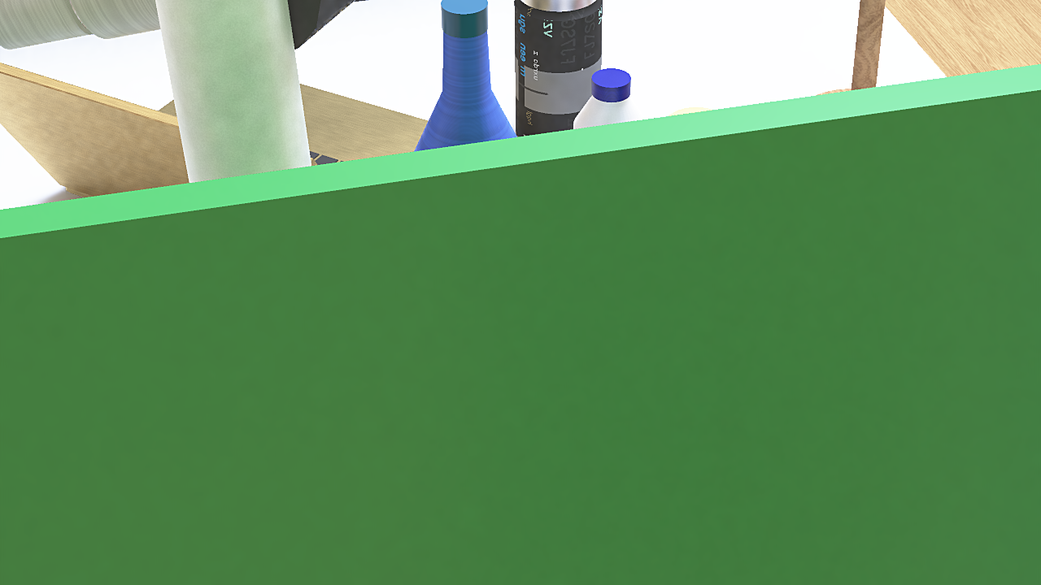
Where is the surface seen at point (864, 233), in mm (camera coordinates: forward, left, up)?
(846, -146, 25)

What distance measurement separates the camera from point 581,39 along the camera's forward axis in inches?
63.90

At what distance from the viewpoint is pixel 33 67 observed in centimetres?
181.8

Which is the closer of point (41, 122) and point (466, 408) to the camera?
point (466, 408)

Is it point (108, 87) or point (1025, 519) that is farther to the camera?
point (108, 87)

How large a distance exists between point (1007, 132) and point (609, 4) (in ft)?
3.611

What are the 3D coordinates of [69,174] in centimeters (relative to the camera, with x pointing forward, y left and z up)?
(160.1, 36.1, 9.5)

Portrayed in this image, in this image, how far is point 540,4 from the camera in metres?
1.606

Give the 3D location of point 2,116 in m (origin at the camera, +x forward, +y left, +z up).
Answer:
(1.536, 0.399, 0.135)

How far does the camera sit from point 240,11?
1.072 m

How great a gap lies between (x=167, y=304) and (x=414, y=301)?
9.9 cm

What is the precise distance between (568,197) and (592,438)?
5.03 inches

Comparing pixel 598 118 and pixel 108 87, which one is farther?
pixel 108 87

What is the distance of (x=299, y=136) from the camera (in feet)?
3.736

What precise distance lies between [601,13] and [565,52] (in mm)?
45

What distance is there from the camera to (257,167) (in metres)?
1.124

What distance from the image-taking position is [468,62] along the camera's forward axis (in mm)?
1274

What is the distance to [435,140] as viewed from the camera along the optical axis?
1.304 metres

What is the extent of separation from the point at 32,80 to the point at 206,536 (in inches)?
26.16

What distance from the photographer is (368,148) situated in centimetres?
167.6

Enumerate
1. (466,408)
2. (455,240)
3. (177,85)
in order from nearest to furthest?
(455,240)
(466,408)
(177,85)

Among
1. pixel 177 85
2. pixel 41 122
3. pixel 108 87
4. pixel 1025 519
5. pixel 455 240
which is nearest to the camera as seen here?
pixel 455 240

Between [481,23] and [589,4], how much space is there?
14.44 inches
